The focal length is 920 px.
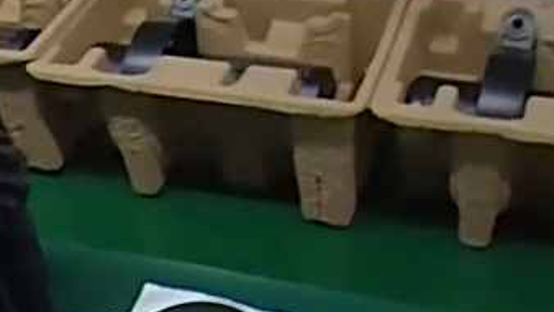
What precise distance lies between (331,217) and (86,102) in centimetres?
18.1

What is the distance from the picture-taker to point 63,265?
21.96 inches

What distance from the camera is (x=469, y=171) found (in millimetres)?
552

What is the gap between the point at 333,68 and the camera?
2.070 feet

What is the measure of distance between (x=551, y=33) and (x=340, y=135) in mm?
146

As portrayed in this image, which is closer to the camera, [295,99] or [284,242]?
[295,99]

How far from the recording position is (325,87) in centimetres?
62.9

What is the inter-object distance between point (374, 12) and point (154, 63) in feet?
0.51

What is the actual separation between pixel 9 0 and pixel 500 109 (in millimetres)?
383

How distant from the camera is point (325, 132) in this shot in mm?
555

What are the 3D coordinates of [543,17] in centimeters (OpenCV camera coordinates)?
(16.8, -8.7, 59.7)

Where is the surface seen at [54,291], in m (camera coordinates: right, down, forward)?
(-0.133, 0.081, 0.545)

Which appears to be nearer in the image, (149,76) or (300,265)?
(149,76)

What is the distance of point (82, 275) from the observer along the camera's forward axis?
1.841 feet

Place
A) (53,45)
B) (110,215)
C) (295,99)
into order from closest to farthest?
1. (295,99)
2. (53,45)
3. (110,215)

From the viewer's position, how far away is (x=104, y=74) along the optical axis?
0.58 meters

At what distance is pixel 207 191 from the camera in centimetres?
64.5

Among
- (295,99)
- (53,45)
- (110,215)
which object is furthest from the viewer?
(110,215)

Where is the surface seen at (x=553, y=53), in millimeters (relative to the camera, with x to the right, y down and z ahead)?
(167, -62, 573)

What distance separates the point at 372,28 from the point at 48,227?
0.28 m

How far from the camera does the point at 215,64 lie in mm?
578

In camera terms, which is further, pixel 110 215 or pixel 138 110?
pixel 110 215

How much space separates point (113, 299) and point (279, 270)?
0.426 feet
